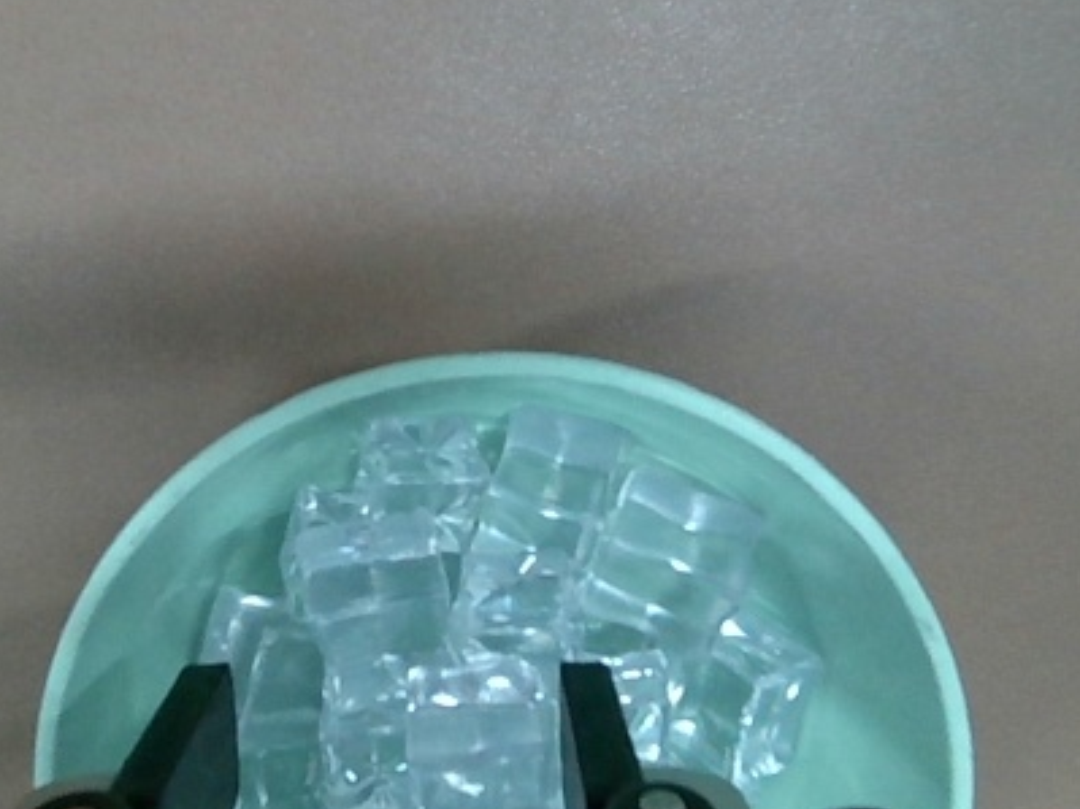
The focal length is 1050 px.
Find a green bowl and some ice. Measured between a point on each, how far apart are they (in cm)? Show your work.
Green bowl: at (886, 748), depth ≈ 16.2 cm
Ice: at (737, 715), depth ≈ 17.6 cm
Offset across the image ≈ 2.0 cm
Depth offset = 17.6 − 16.2 = 1.4 cm
Straight-line distance = √(offset across the image² + depth offset²) = √(2.0² + 1.4²) = 2.4 cm
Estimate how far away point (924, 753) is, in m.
0.155
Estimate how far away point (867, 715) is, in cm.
16.5
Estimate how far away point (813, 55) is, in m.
0.185
